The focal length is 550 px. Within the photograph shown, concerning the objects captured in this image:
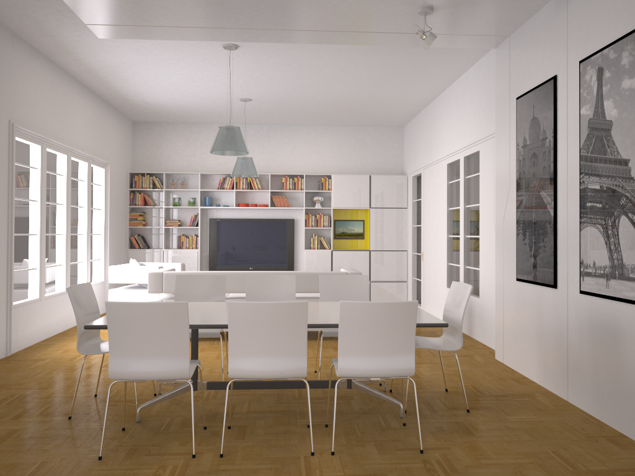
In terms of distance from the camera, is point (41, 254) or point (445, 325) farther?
point (41, 254)

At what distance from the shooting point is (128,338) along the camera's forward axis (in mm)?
3224

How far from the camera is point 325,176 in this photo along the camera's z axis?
35.9 feet

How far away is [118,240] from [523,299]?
7216 millimetres

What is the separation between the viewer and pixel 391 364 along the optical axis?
10.9ft

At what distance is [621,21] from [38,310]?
21.6ft

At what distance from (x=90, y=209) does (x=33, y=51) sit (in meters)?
2.67

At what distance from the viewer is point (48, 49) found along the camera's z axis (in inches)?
257

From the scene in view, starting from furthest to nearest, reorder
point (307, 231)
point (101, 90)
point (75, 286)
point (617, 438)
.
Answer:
point (307, 231) → point (101, 90) → point (75, 286) → point (617, 438)

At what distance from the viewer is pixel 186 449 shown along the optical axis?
11.0 ft

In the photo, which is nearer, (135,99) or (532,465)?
(532,465)

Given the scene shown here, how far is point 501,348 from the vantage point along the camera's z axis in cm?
571

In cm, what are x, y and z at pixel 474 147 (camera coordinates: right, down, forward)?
(200, -101, 701)

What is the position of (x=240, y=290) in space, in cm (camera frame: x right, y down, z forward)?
(-94, 78, 673)

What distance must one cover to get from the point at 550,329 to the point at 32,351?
5.39 m

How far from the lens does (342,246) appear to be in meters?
10.9

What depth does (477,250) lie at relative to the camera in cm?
700

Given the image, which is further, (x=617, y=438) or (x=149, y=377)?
(x=617, y=438)

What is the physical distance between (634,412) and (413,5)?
11.8 feet

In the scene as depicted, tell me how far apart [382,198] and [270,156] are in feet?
7.80

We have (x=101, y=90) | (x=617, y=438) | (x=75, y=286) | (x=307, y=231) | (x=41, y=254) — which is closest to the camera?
(x=617, y=438)

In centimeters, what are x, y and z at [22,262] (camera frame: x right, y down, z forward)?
(-339, 41, 631)

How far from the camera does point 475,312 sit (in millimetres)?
6951
